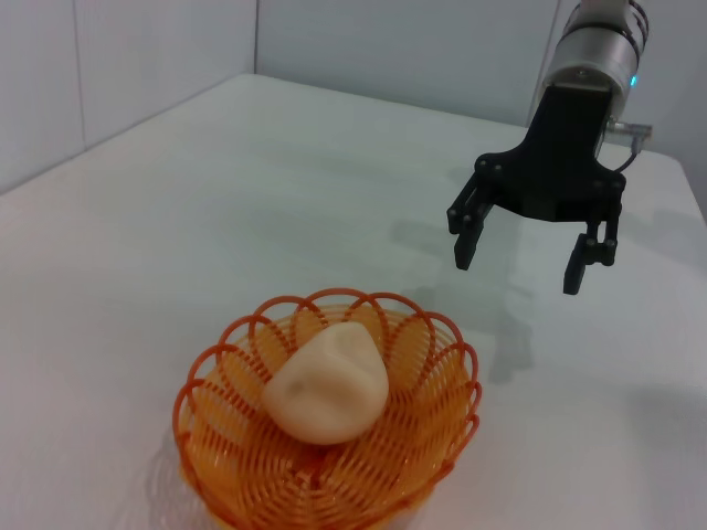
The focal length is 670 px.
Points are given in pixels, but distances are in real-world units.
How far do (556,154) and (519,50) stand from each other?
0.494 m

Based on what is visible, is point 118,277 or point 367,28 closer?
point 118,277

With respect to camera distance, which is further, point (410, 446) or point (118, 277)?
point (118, 277)

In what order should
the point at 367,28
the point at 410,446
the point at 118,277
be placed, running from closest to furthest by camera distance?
1. the point at 410,446
2. the point at 118,277
3. the point at 367,28

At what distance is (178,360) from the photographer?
40.2 cm

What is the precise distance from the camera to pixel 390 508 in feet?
0.955

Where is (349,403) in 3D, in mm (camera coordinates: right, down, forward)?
(2, 69, 340)

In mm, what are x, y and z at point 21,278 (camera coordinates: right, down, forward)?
(-216, 7, 452)

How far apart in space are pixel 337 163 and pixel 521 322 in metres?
0.297

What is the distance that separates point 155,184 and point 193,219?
7.2 cm

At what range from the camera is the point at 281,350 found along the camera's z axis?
0.392 meters

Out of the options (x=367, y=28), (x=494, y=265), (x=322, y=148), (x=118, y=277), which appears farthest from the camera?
(x=367, y=28)

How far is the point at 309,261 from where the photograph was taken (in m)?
0.524

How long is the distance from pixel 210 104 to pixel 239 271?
386mm

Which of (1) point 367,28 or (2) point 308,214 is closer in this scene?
(2) point 308,214

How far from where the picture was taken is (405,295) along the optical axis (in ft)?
1.639

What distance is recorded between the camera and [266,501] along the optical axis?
0.310 meters

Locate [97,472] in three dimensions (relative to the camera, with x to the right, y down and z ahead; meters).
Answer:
(-0.118, 0.097, 0.324)

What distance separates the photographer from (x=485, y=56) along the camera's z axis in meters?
0.873

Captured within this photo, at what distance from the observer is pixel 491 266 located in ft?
1.824

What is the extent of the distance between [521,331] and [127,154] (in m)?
0.409

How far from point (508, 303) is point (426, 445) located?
0.631ft

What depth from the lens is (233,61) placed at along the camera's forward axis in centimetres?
89.6
